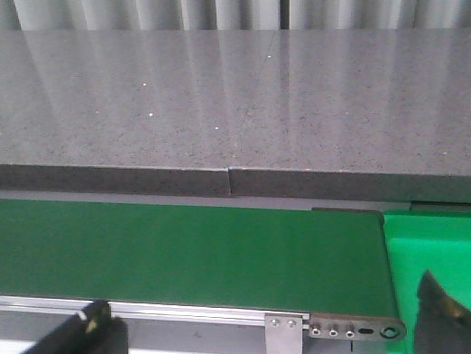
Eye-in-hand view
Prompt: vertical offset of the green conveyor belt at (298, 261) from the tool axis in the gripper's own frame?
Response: Down: 13.4 cm.

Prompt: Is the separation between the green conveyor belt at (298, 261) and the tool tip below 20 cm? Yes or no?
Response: No.

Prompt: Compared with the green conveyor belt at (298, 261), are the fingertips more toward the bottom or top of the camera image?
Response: Bottom.

